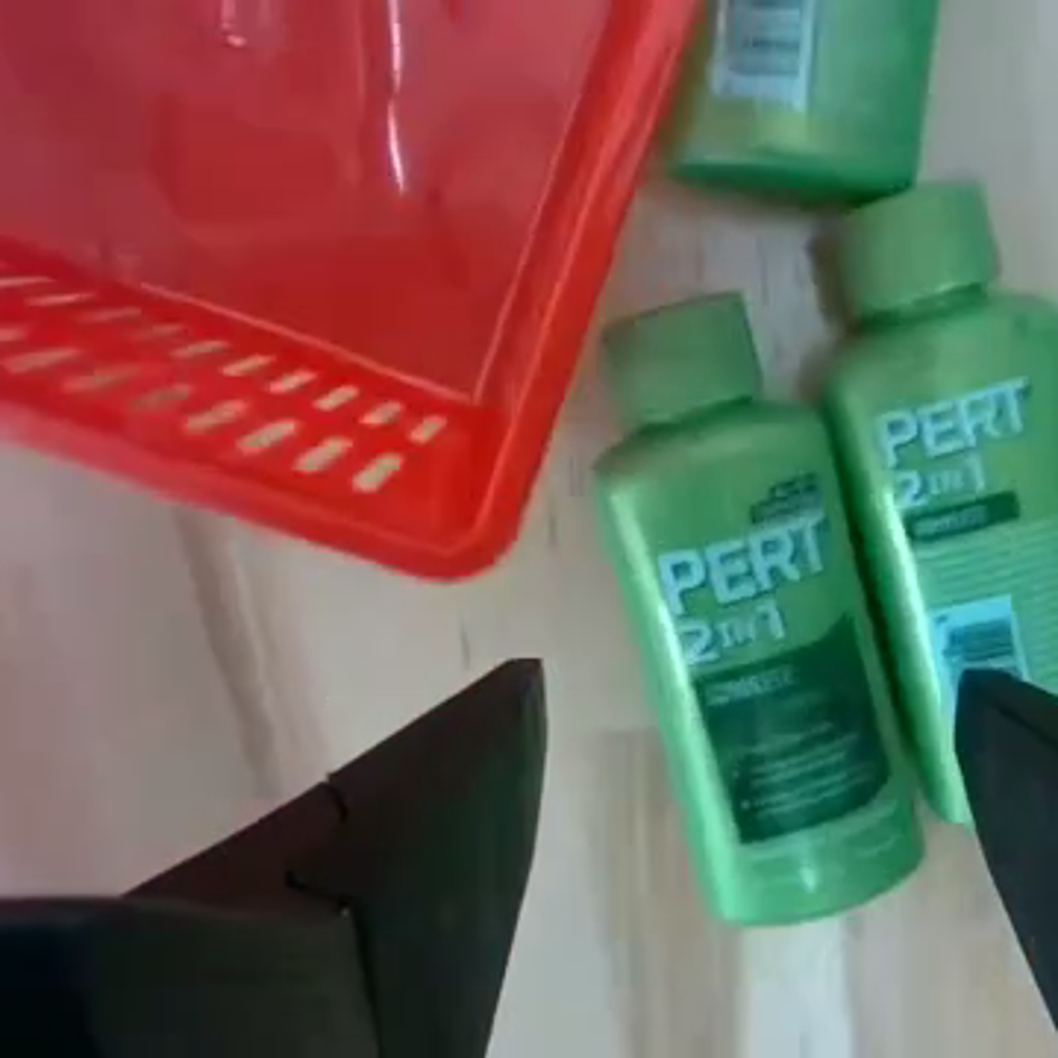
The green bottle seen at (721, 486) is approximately 0.036 m in width.
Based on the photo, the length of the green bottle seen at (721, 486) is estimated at 0.100 m.
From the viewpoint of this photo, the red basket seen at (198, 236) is 0.156 m away.
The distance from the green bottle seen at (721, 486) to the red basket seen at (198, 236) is 0.096 m.
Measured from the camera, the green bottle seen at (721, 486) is 0.143 m away.
